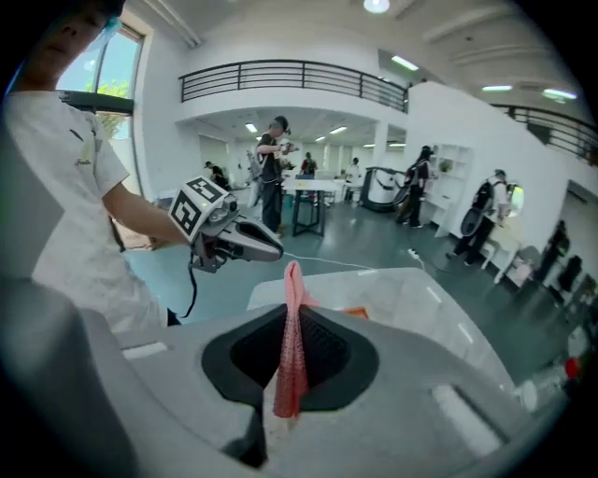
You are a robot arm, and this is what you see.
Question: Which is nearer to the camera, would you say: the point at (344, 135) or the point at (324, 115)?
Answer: The point at (324, 115)

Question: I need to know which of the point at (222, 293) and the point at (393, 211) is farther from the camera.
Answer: The point at (393, 211)

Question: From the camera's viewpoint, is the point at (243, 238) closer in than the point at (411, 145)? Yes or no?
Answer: Yes

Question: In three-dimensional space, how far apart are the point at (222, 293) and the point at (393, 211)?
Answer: 402 cm

